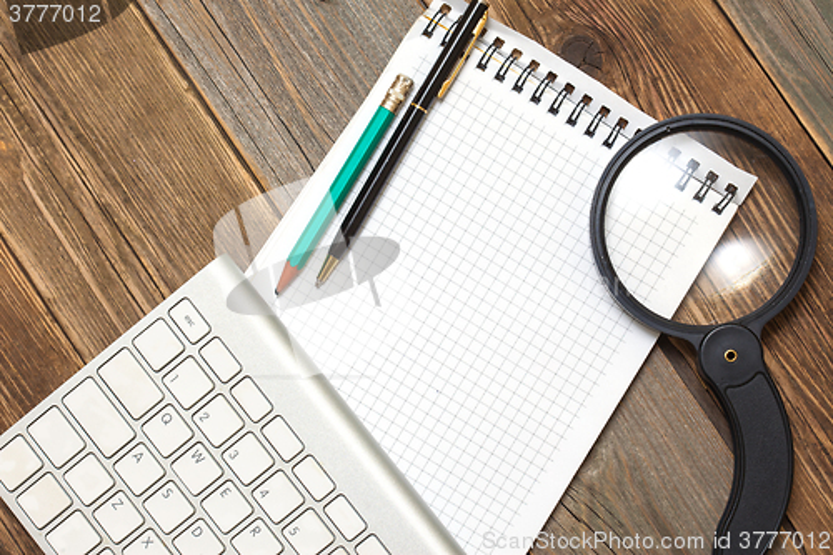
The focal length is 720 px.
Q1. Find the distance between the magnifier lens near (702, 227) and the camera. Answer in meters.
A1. ~0.295 m

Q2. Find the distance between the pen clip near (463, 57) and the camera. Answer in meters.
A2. ~0.299 m

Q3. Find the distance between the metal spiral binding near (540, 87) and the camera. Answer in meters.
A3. ~0.299 m

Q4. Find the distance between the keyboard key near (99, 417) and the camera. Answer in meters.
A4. ~0.261 m

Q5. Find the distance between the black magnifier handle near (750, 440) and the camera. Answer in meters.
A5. ~0.287 m

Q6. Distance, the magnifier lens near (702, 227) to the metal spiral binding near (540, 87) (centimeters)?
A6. ~8.8 cm

